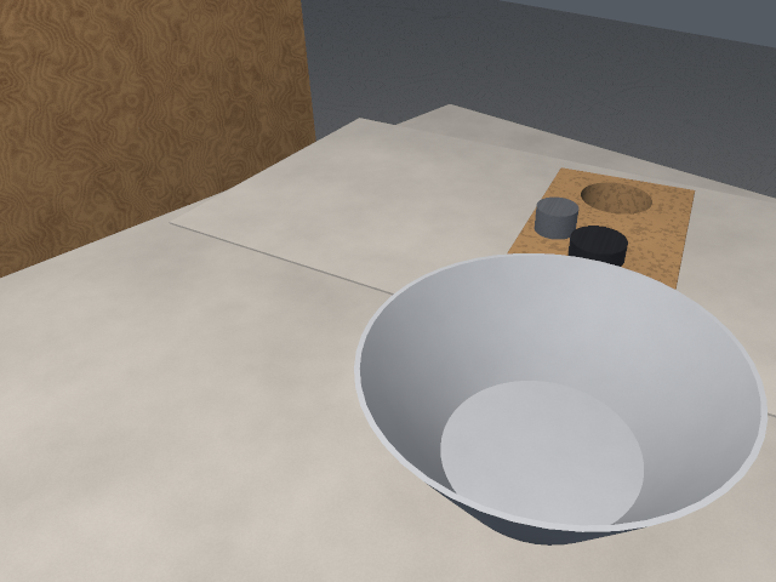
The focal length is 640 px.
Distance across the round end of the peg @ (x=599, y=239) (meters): 0.032 m
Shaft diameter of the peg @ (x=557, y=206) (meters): 0.025 m
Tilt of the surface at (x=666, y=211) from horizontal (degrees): 0°
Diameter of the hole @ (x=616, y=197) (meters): 0.047 m
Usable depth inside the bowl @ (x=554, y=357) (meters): 0.052 m
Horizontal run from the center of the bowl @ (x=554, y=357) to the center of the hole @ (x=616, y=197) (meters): 0.214 m
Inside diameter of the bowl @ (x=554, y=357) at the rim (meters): 0.147 m
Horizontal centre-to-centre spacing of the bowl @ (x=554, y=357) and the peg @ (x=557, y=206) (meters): 0.159 m
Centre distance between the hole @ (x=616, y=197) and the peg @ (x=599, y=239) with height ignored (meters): 0.080 m
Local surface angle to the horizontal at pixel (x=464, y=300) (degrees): 60°
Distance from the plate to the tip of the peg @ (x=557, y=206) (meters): 0.016 m
